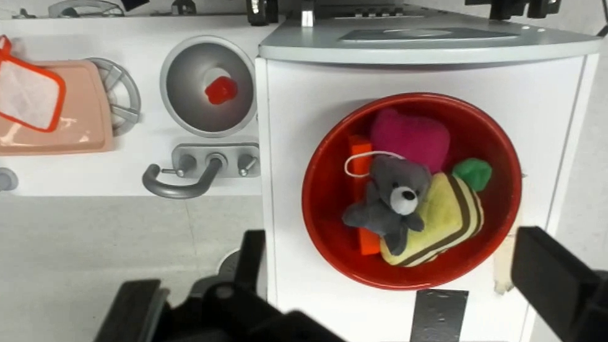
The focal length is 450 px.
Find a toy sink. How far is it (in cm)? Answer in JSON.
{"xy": [183, 86], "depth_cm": 74.7}
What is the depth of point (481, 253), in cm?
34.9
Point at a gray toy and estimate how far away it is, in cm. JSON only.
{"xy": [389, 201], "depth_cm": 31.0}
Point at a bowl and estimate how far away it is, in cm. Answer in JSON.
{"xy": [325, 198], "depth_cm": 35.6}
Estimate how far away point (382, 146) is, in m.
0.328
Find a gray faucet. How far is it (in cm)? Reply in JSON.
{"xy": [180, 189], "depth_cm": 63.7}
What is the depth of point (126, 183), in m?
0.800
